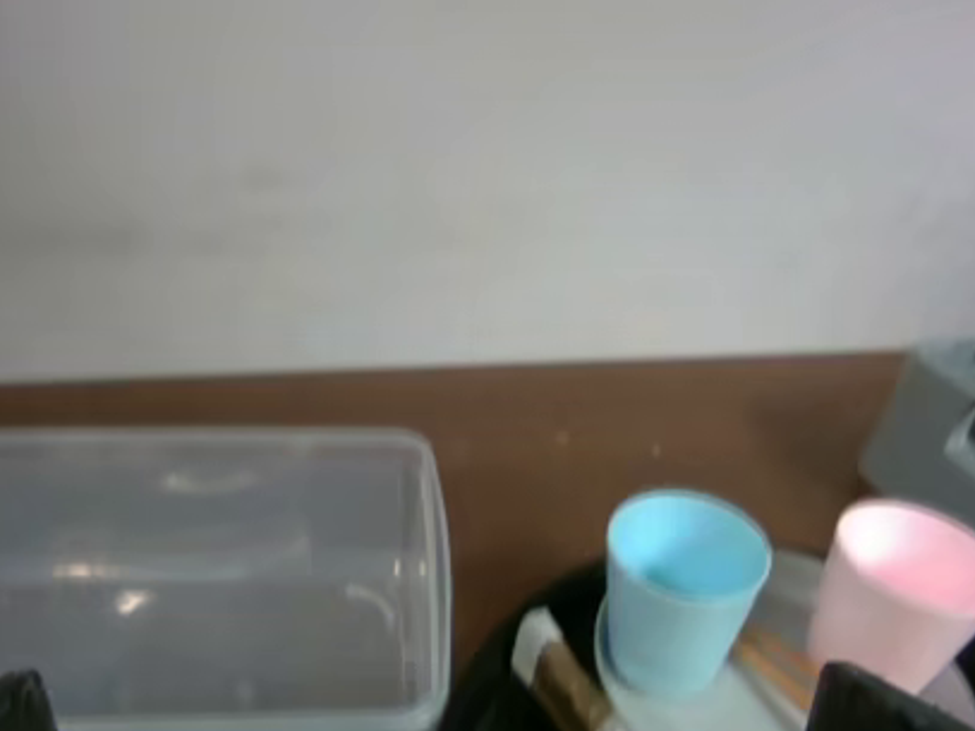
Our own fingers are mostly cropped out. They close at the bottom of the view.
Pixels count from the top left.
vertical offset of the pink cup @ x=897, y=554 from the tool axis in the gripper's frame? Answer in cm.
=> 16.3 centimetres down
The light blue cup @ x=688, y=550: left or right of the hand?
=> right
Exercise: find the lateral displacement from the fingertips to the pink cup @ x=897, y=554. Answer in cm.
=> 24.1 centimetres to the right
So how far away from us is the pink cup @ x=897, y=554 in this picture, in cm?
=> 40.4 centimetres
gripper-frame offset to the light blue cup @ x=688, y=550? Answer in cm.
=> 13.3 centimetres to the right, 16.3 centimetres down, 27.1 centimetres forward
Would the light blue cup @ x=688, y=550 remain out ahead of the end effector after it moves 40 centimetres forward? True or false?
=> false
